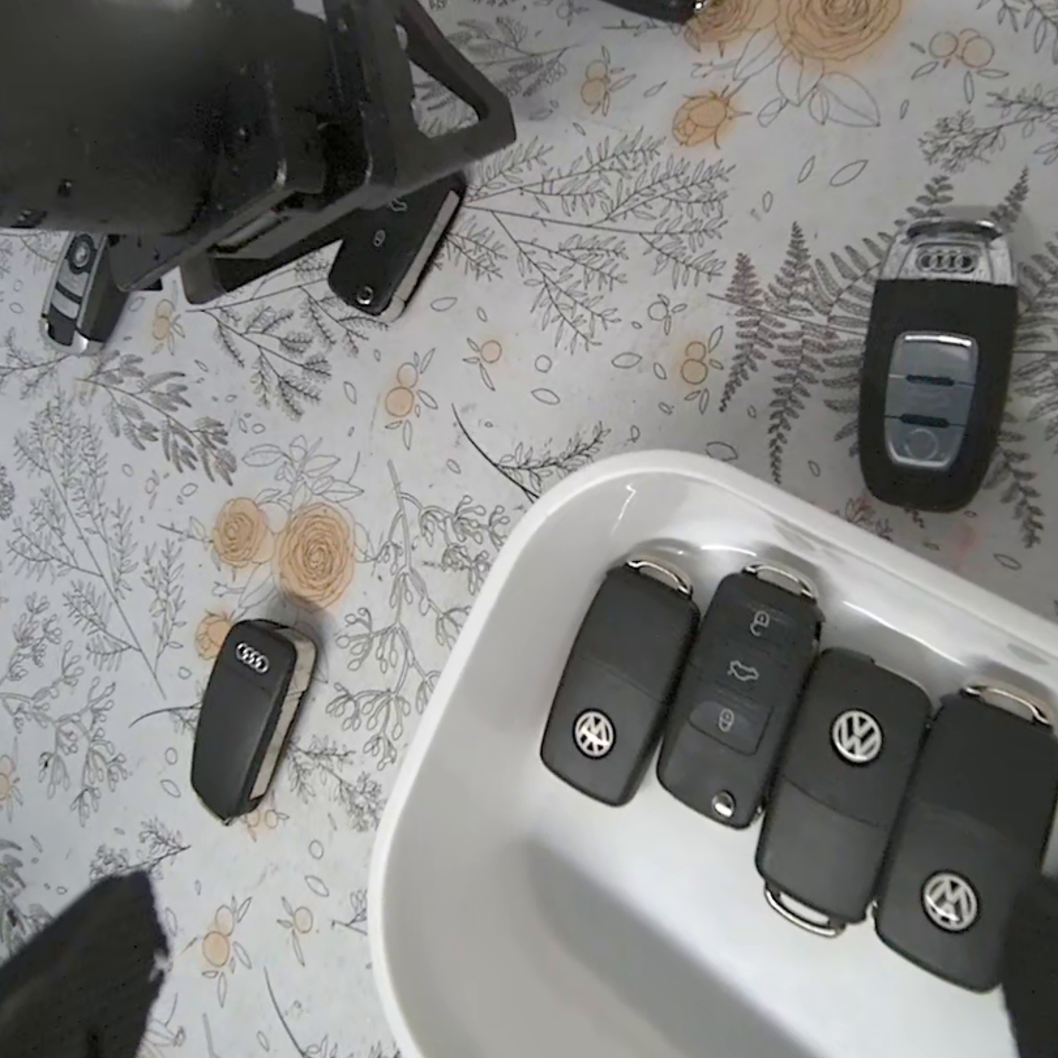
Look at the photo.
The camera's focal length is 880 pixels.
- Set the gripper width for the Audi key: how wide is it, in mm?
- The Audi key has a width of 37 mm.
- Work out how long the Audi key is. [mm]
- From one end to the other, the Audi key is roughly 70 mm.
- the depth at the Audi key, in mm?
- Along the camera's viewing axis, the Audi key is 317 mm out.
